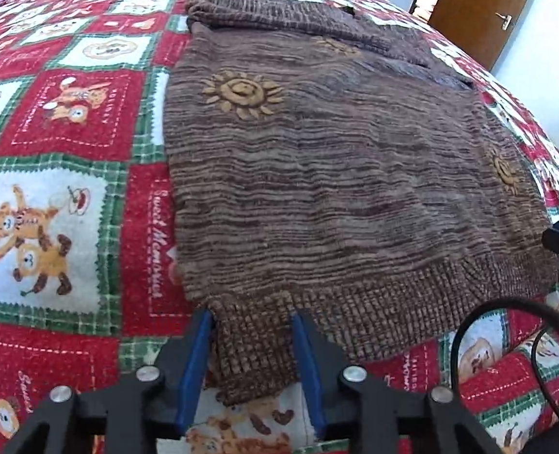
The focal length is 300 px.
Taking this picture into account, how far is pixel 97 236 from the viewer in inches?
4.76

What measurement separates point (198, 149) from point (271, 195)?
0.05 metres

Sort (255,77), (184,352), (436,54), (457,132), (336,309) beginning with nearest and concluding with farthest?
(184,352)
(336,309)
(255,77)
(457,132)
(436,54)

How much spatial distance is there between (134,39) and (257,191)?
0.22m

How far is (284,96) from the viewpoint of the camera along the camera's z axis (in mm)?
190

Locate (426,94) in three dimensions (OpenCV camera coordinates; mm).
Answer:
(161, -143, 269)

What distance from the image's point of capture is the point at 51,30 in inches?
8.59

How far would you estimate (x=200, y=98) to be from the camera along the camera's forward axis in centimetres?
17.6

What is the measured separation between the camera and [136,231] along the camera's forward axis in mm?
129

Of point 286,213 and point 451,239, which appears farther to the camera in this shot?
point 451,239

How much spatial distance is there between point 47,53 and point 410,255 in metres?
0.35

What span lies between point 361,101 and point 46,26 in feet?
1.32

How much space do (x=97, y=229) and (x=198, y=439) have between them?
10.7cm

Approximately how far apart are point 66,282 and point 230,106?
13.9 cm

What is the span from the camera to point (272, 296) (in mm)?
132

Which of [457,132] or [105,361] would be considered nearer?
[105,361]

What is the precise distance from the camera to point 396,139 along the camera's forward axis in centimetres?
20.6

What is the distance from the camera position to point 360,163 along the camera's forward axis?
18.3cm

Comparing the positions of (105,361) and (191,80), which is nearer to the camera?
(105,361)

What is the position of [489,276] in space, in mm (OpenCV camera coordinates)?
(154, 33, 175)

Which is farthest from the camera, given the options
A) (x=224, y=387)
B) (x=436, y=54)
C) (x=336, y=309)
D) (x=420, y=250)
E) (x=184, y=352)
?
(x=436, y=54)

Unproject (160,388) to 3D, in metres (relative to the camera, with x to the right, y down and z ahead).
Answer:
(-0.032, 0.044, 0.067)

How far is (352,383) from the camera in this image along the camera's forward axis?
0.07m
